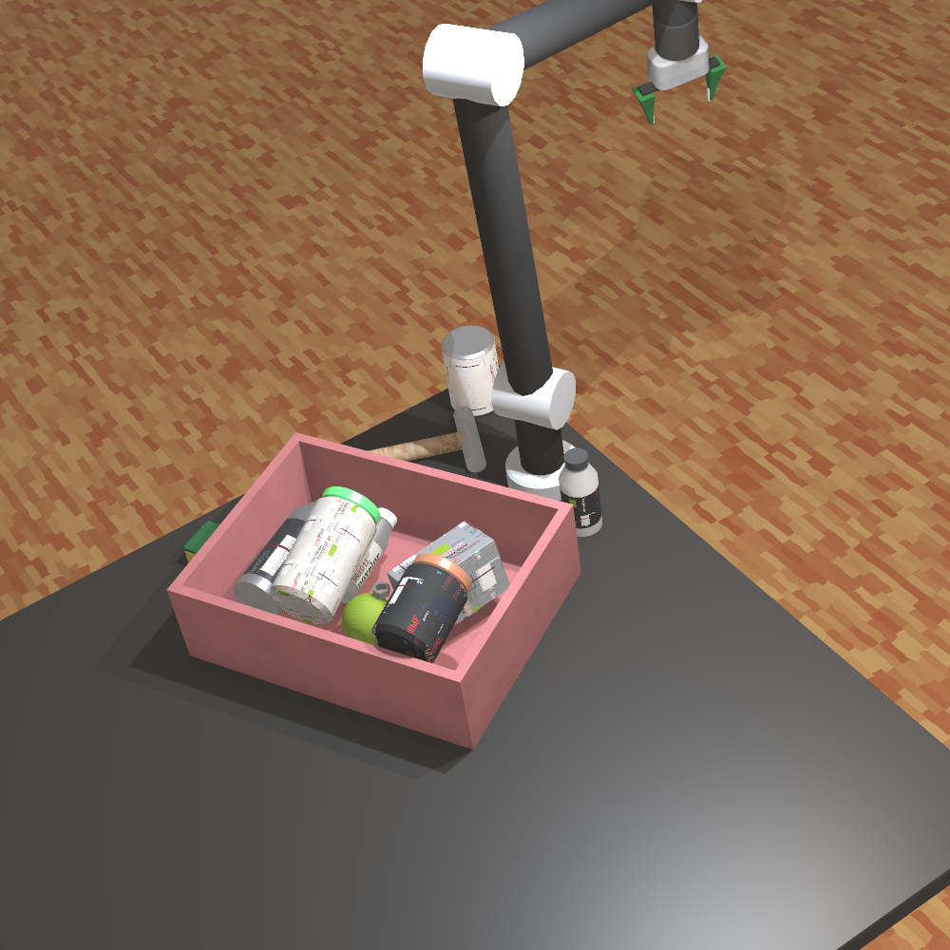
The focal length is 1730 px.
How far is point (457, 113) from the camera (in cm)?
188.9
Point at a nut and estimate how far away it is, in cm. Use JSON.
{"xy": [379, 587], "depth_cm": 211.0}
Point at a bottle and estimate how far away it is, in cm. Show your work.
Pixel: (581, 491)
Edges: (561, 494), (599, 490)
Apparent size = sqrt((599 - 561)^2 + (494 - 490)^2) = 38 px
True size ≈ 4.8 cm
Distance = focal length * true size / apparent size = 1730 * 4.8 / 38 = 218.5 cm
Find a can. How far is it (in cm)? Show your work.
Pixel: (470, 368)
Edges: (465, 326), (478, 415)
Apparent size = sqrt((478 - 465)^2 + (415 - 326)^2) = 90 px
True size ≈ 12.6 cm
Distance = focal length * true size / apparent size = 1730 * 12.6 / 90 = 242.2 cm
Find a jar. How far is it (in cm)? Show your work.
Pixel: (423, 608)
Edges: (399, 651), (448, 561)
Apparent size = sqrt((448 - 399)^2 + (651 - 561)^2) = 102 px
True size ≈ 11.8 cm
Distance = focal length * true size / apparent size = 1730 * 11.8 / 102 = 200.1 cm
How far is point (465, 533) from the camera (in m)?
2.110
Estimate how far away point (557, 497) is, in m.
2.272
